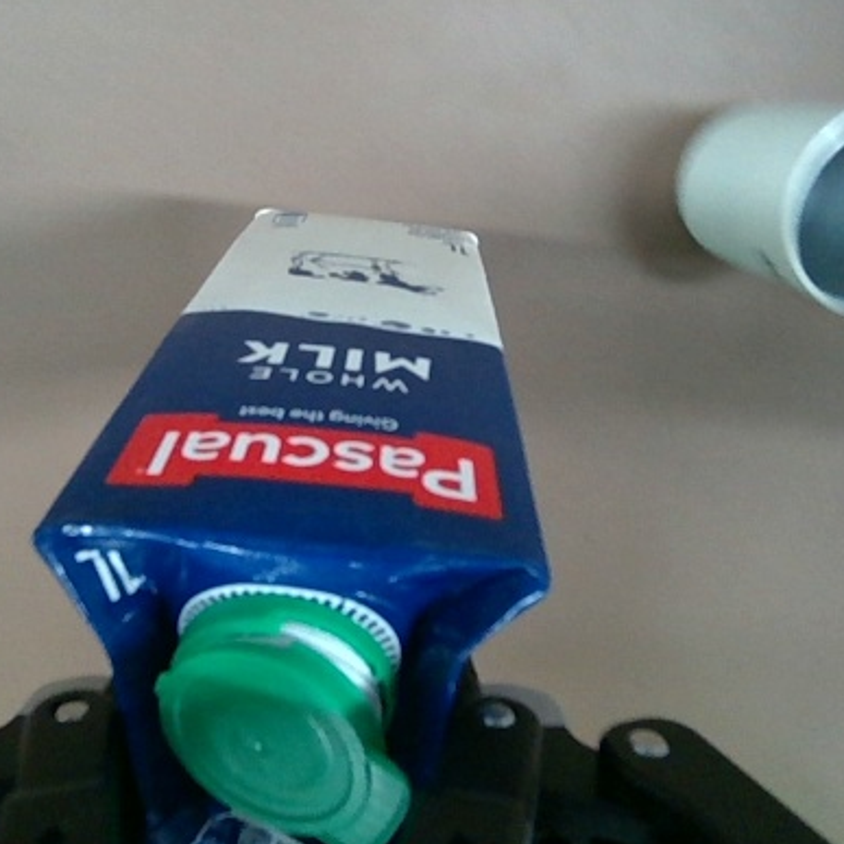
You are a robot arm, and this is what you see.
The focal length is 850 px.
I'm curious how wide the round green cap is. Answer in inches.
Answer: 1 in
Quick one: depth of the round green cap in inches?
Answer: 4 in
Please tell me the depth of the milk as seen from the camera. Answer in inches.
Answer: 5 in
